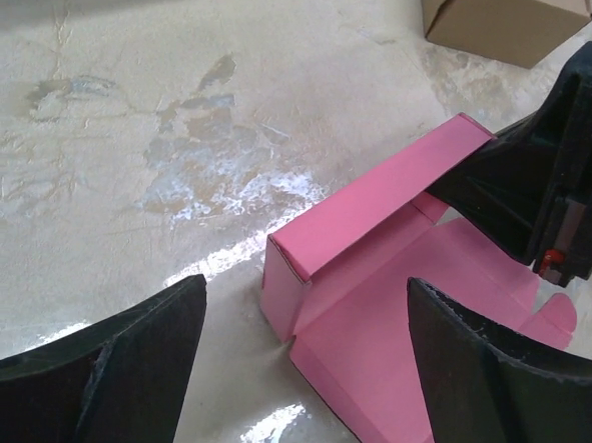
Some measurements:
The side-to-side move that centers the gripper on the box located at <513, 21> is 151 millimetres right.
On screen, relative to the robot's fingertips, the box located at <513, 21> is higher.
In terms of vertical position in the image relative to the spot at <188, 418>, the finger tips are further up.
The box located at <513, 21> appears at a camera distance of 293 millimetres.
